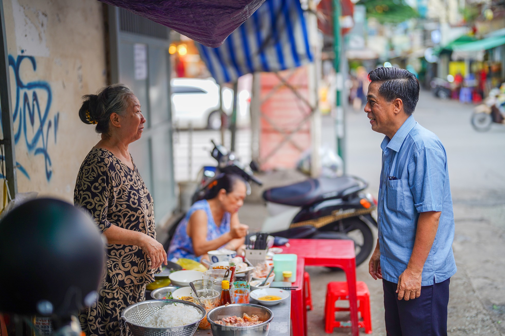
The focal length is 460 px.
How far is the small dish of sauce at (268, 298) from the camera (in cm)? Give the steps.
Opposite edges: (257, 298), (281, 298)
Physical span: about 13.4 cm
Span in the image = 281 - 257 = 24 px
Distance from the camera = focal length * physical span / span in the image = 460 * 13.4 / 24 = 256.8 cm
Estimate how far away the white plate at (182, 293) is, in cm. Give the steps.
Opposite edges: (172, 296), (191, 289)
Physical span: about 11.6 cm
Span in the image = sqrt((191 - 172)^2 + (296 - 289)^2) = 20 px
Distance from the camera = focal length * physical span / span in the image = 460 * 11.6 / 20 = 266.8 cm
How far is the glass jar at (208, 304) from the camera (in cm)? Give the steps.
Opposite edges: (205, 288), (205, 329)
Physical span: about 20.7 cm
Span in the image = 329 - 288 = 41 px
Distance from the camera = focal length * physical span / span in the image = 460 * 20.7 / 41 = 232.2 cm
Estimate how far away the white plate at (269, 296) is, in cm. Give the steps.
Opposite edges: (249, 296), (289, 293)
Physical span: about 22.8 cm
Span in the image = sqrt((289 - 249)^2 + (296 - 293)^2) = 40 px
Distance from the camera = focal length * physical span / span in the image = 460 * 22.8 / 40 = 262.2 cm
